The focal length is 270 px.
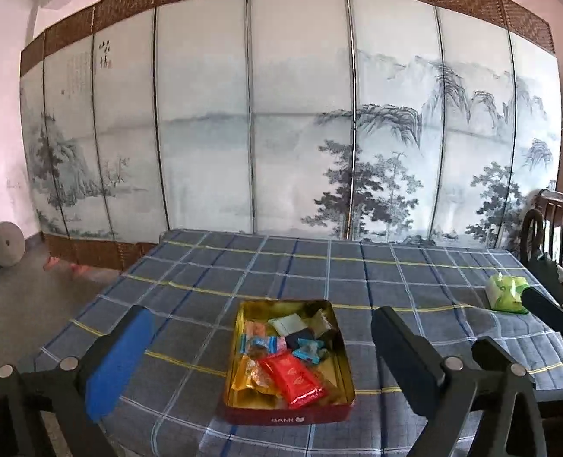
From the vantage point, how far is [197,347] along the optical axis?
1.443 ft

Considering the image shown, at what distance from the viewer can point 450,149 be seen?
1.100 m

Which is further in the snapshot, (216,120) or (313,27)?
(216,120)

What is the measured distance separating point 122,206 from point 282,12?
139.6 centimetres

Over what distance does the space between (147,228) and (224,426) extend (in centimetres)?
140.7

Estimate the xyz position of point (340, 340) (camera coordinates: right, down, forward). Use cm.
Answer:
(10.5, 19.4, 42.5)

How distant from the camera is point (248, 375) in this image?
368 millimetres

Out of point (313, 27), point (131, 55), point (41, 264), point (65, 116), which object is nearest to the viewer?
point (313, 27)

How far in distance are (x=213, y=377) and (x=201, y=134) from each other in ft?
3.739

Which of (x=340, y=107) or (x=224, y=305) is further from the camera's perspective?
(x=340, y=107)

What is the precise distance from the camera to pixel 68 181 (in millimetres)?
1393

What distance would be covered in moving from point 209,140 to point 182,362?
3.570 ft

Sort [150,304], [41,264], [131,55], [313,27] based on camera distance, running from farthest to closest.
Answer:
[41,264], [131,55], [313,27], [150,304]

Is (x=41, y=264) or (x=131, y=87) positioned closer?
(x=131, y=87)

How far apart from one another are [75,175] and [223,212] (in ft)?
3.644

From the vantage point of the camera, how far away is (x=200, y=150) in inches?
49.54

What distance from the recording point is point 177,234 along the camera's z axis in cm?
90.6

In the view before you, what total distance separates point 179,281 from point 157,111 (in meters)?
0.987

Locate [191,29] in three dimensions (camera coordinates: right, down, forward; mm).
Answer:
(-406, -950, 952)

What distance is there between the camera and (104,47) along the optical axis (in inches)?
39.36

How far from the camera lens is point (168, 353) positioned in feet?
1.358

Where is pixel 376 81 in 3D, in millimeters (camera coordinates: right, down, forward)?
(423, -630, 972)

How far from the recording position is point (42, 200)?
4.855ft
